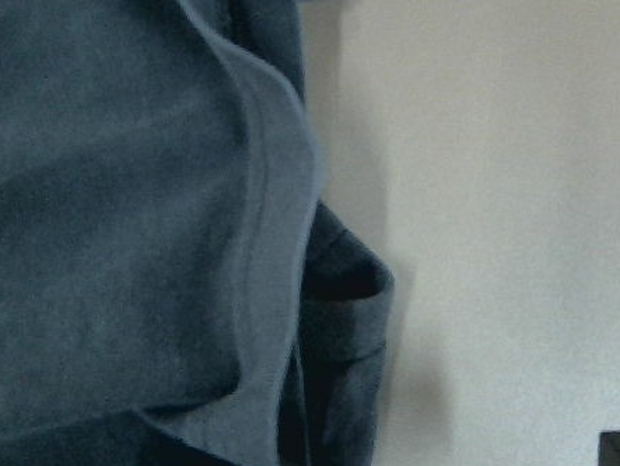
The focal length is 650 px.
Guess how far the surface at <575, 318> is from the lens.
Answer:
18.0 cm.
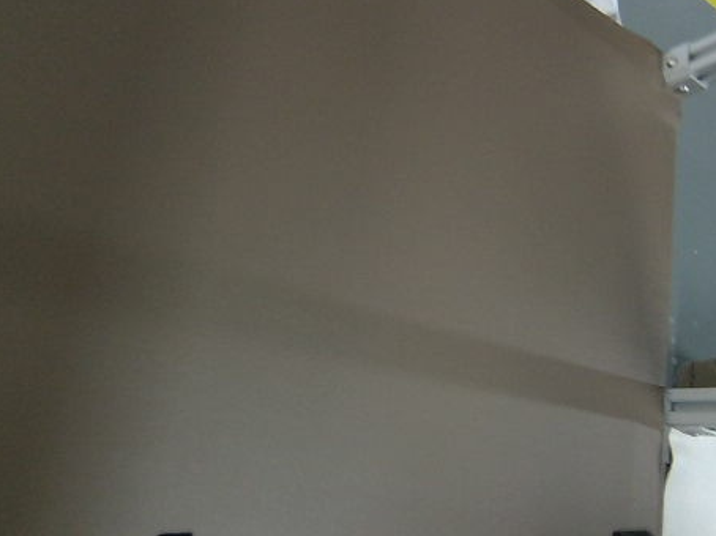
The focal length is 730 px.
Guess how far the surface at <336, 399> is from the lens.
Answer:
42.9 cm.
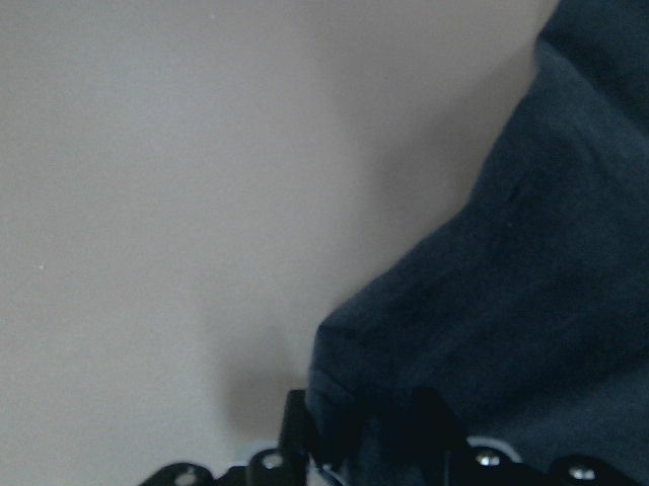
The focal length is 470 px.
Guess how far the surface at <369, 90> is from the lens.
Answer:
18.2 cm.
